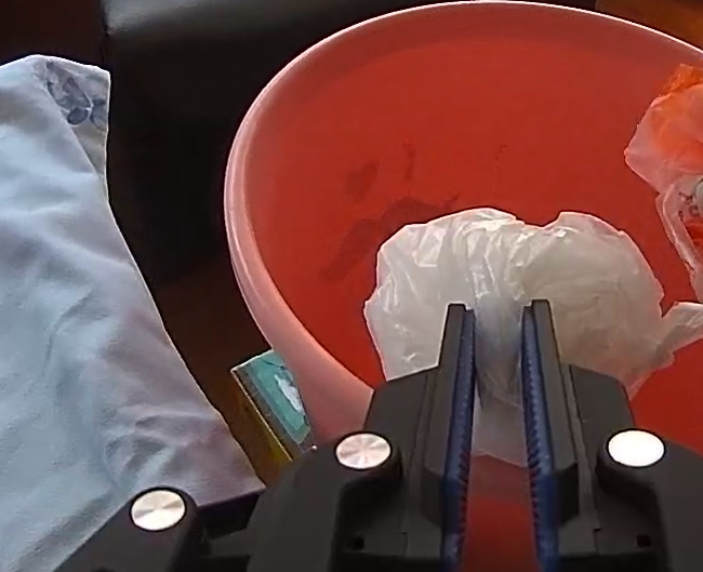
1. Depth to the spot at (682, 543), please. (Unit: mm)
63 mm
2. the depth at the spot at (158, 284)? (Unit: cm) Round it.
80 cm
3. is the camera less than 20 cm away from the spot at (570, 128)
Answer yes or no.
no
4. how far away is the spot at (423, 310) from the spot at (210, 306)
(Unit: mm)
687 mm
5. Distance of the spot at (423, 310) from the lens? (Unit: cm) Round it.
13 cm
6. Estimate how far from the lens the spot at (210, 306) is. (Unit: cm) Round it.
79 cm
